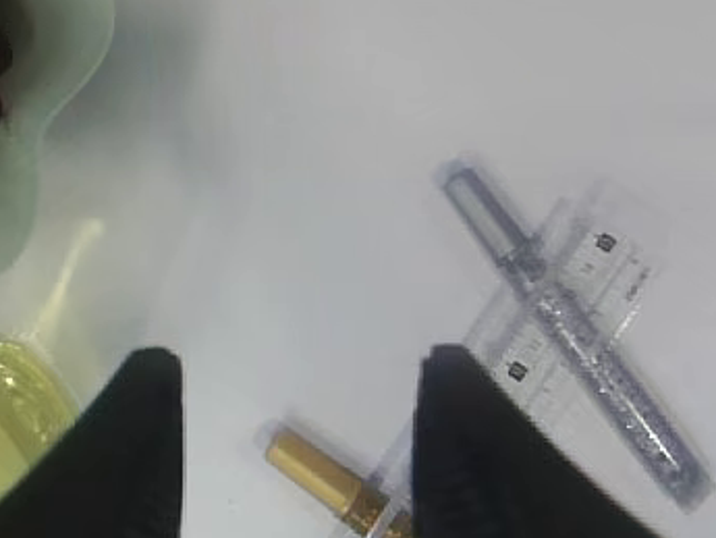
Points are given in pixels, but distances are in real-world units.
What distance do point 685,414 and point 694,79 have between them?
0.359 feet

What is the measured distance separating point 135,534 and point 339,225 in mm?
257

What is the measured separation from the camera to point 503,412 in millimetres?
104

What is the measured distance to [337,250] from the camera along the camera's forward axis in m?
0.349

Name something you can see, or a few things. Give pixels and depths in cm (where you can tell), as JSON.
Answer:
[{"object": "gold glue", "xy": [341, 485], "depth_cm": 34.8}, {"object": "clear ruler", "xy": [521, 366]}]

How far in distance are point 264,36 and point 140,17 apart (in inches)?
1.73

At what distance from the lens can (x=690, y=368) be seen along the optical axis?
351 millimetres

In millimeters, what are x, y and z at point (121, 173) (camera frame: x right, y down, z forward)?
(-82, -33, 348)

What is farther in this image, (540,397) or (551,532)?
(540,397)

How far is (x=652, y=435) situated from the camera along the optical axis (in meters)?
0.346

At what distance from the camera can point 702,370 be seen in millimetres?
352

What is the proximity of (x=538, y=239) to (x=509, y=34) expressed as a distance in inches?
2.73

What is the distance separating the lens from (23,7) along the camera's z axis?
32.7cm

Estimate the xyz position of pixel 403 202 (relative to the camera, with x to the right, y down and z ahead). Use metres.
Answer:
(0.015, -0.022, 0.347)

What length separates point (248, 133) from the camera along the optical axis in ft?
1.133

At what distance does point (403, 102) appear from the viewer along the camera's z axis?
1.127ft

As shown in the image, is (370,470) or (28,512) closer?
(28,512)
